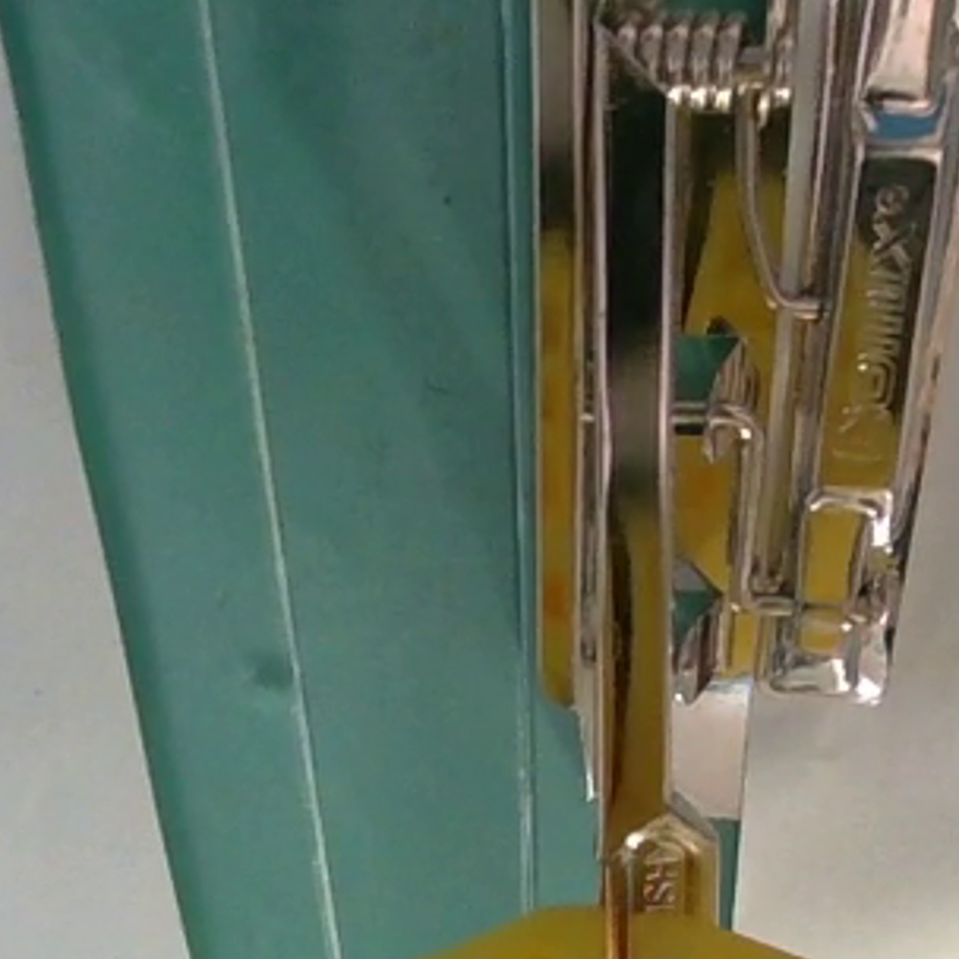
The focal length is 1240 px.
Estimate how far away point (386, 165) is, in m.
0.086
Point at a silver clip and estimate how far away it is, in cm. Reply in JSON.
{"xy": [761, 61], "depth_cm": 7.5}
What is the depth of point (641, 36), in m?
0.074
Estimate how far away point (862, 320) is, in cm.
8.2
